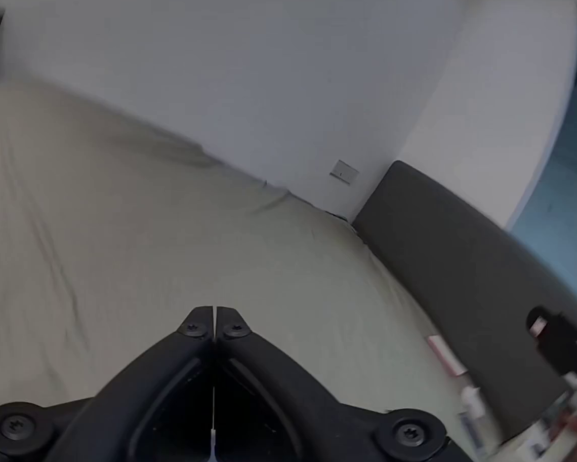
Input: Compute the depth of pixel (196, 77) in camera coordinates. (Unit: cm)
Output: Approx. 109.6 centimetres.
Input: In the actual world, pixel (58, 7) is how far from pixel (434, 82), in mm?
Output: Approx. 2087 millimetres.
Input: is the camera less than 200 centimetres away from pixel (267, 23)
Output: Yes.
